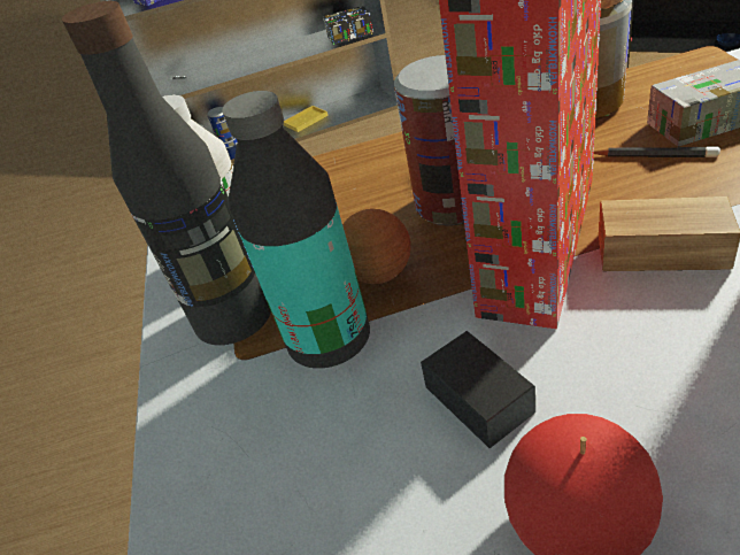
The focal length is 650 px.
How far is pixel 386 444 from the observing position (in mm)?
391

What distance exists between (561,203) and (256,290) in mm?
225

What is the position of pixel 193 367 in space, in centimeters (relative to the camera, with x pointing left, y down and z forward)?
(12.5, 6.4, 47.1)

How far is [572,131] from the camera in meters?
0.39

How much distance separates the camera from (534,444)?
11.82 inches

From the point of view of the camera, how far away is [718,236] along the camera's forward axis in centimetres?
42.2

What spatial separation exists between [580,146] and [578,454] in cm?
23.2

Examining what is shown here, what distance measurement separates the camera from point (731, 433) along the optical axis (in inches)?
13.78

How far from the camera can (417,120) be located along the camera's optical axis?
0.47 m

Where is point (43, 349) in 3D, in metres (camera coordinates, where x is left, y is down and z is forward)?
(0.792, 0.176, 1.639)

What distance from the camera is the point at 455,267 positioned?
49.7cm

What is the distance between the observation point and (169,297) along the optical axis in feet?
1.76

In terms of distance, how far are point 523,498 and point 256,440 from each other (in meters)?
0.19

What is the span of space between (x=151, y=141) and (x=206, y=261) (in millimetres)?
86
